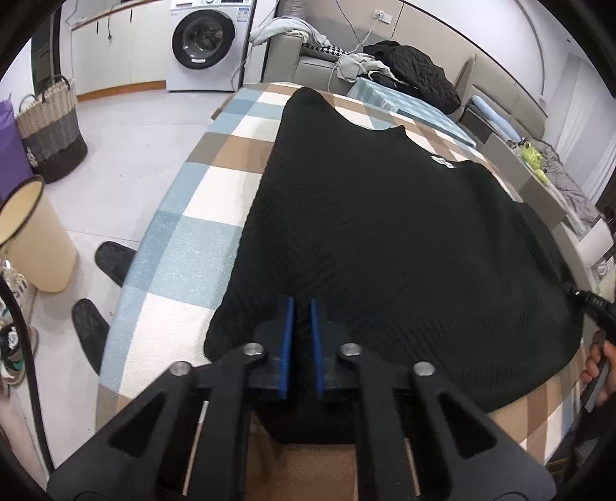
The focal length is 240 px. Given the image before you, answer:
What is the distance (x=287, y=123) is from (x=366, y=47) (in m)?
1.976

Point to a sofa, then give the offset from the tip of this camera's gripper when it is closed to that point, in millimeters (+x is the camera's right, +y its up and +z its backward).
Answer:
(308, 58), offset (45, 1314, -1154)

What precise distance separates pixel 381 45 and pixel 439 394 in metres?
2.144

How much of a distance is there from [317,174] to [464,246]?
0.165m

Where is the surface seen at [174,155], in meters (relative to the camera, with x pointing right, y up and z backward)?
(-0.592, 0.410, -0.947)

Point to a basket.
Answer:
[52,130]

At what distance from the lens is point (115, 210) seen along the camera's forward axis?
2.272 ft

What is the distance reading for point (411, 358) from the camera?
125 millimetres

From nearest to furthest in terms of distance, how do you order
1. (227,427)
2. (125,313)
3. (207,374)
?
(227,427) → (207,374) → (125,313)

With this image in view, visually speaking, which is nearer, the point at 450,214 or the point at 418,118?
the point at 450,214

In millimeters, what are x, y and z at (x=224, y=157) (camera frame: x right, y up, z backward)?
(-76, 83, -214)

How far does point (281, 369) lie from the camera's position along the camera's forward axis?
7.2 centimetres

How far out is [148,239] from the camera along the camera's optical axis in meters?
0.142

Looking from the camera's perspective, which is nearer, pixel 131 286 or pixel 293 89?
pixel 131 286

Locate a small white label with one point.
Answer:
(442, 161)

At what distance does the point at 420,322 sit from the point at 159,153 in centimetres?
119.7

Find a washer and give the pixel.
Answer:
(203,37)

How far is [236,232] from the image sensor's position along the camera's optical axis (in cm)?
16.3

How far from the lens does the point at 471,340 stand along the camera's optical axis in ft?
0.457

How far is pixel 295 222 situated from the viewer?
15.5cm

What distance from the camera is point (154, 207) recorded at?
745mm
